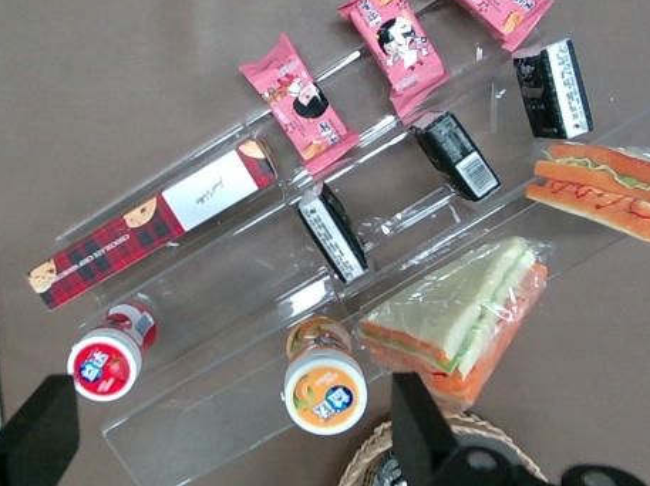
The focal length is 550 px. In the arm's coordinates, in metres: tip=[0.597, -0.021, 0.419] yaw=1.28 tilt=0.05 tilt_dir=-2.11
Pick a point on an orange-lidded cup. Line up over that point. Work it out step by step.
Orange-lidded cup: at (325, 390)
Going straight down, the gripper lands at: (284, 196)
Error right in the picture ≈ 0.032 m
Error up in the picture ≈ -0.102 m
Picture right, in the arm's axes = (cos(yaw), sin(yaw)) = (cos(1.28), sin(1.28)) = (0.287, 0.958)
Picture up, in the arm's axes = (-sin(yaw), cos(yaw)) = (-0.958, 0.287)
Move = error right × picture right + error up × picture up = 0.032 × (0.287, 0.958) + (-0.102) × (-0.958, 0.287) = (0.107, 0.001) m
New position = tip + move = (0.597, -0.021) + (0.107, 0.001) = (0.704, -0.020) m
Length of the move = √(0.107² + 0.001²) = 0.107 m
Lined up to begin with (within 0.02 m)? 0.107 ≥ 0.02, so no
